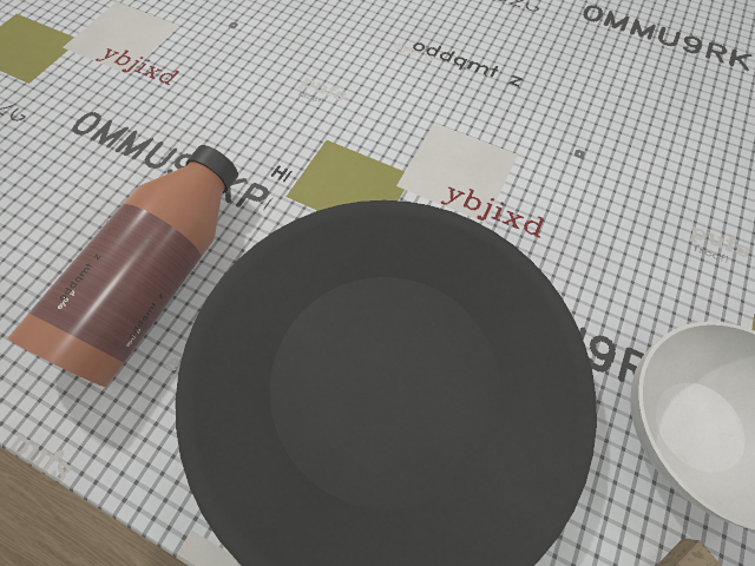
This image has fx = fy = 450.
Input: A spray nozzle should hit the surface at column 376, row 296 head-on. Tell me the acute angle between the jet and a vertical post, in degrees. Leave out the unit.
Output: 0
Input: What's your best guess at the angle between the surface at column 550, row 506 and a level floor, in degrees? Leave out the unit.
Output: 30
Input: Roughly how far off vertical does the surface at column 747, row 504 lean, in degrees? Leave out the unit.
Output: 46
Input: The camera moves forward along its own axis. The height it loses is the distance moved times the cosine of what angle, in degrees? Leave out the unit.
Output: 25
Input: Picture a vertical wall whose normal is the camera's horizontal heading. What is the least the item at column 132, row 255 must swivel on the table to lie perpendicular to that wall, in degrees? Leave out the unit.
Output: 23
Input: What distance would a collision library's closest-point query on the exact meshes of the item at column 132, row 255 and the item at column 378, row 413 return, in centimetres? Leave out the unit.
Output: 2.1
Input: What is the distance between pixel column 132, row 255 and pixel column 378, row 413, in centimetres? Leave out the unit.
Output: 15.8
